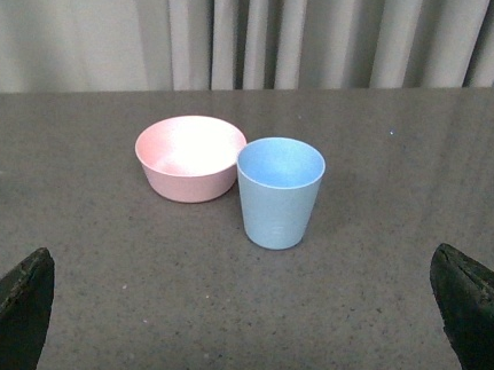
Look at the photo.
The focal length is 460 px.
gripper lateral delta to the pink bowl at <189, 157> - 2.5 cm to the left
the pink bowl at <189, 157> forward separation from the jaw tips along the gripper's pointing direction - 39.6 cm
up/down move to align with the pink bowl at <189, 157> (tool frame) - 20.5 cm down
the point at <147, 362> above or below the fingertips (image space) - below
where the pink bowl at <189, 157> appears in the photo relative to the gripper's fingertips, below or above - above
